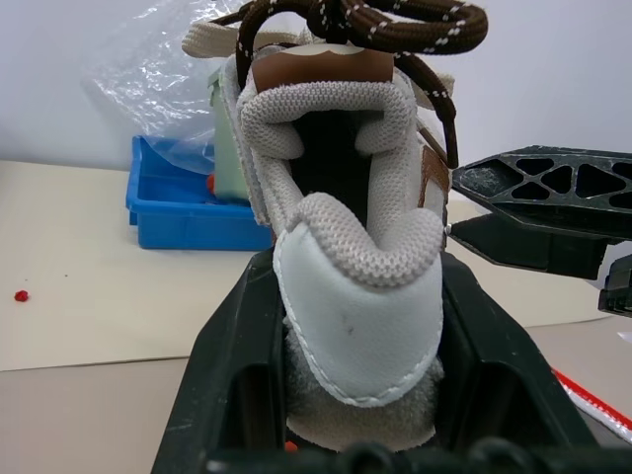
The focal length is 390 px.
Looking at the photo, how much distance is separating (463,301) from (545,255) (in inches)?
4.85

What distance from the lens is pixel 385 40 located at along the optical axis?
0.071 meters

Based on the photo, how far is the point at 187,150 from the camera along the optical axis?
1.709 feet

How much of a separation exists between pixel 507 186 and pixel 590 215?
2.6cm

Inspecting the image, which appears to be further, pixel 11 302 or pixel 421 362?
pixel 11 302

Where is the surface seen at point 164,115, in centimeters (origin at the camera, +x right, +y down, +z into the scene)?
(-20.7, -16.5, 53.1)

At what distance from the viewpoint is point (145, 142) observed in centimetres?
51.8

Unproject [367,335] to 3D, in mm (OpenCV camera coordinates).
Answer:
(8, 15, 57)

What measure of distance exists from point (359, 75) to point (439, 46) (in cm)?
1.6

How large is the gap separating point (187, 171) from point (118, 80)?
0.475 feet

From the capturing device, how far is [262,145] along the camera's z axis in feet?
0.275

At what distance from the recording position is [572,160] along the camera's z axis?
0.407ft

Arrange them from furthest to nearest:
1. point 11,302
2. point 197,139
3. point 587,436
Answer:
point 197,139
point 11,302
point 587,436

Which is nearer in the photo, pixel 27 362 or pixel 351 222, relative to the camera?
pixel 351 222

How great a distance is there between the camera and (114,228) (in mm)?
435

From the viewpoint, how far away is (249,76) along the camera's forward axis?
0.292 ft

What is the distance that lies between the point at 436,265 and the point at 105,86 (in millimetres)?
576

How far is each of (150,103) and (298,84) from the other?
1.705 feet

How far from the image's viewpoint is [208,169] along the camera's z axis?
1.728 ft

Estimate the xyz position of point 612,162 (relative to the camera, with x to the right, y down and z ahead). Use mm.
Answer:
(95, -23, 122)

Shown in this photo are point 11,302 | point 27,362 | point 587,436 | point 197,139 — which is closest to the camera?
point 587,436

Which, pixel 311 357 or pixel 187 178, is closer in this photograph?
pixel 311 357

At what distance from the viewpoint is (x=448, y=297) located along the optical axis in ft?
0.235
